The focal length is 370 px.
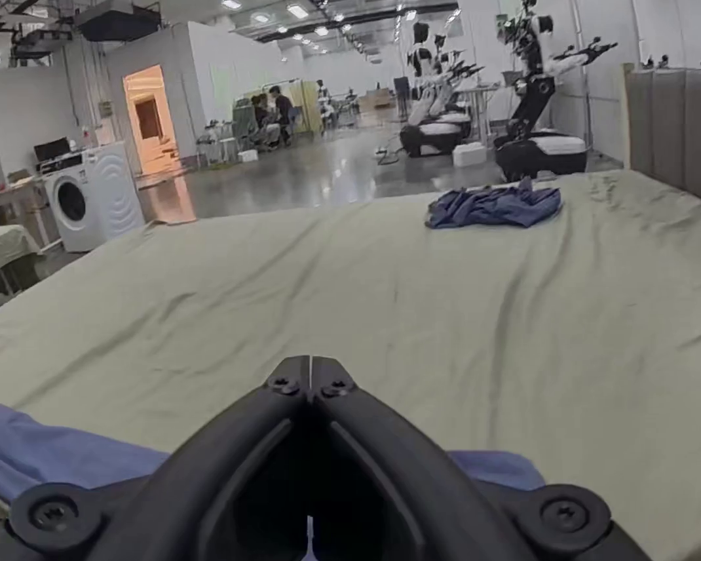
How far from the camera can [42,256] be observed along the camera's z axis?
1.488 metres

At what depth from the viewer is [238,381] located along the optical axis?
1.604 ft

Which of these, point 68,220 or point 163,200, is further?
point 163,200

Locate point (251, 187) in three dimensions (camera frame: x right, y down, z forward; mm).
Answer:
(-1170, -1078, 4185)

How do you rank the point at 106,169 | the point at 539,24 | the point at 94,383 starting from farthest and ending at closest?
the point at 106,169
the point at 539,24
the point at 94,383

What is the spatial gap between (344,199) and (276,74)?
5682mm

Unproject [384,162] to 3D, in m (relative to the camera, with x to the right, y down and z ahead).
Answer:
(0.416, -1.381, 4.241)

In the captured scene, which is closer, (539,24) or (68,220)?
(539,24)

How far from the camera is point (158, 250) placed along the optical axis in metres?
1.030

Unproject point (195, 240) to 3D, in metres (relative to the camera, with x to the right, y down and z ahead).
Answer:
(-0.479, -0.115, 1.085)

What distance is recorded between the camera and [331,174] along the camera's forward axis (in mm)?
4105

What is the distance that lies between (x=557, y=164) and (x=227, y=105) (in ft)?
22.289

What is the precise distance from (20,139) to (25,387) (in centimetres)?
762.7

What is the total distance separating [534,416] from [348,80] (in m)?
8.035

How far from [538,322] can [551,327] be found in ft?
0.075

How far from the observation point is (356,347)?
21.01 inches

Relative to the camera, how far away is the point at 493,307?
56.6cm

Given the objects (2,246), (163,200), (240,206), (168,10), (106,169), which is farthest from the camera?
(168,10)

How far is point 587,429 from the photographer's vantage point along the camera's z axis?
0.332 metres

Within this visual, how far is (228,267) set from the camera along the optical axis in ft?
2.814

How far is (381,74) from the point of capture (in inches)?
277.50

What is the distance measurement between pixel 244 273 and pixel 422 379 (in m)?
0.502

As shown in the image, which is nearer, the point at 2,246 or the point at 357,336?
the point at 357,336
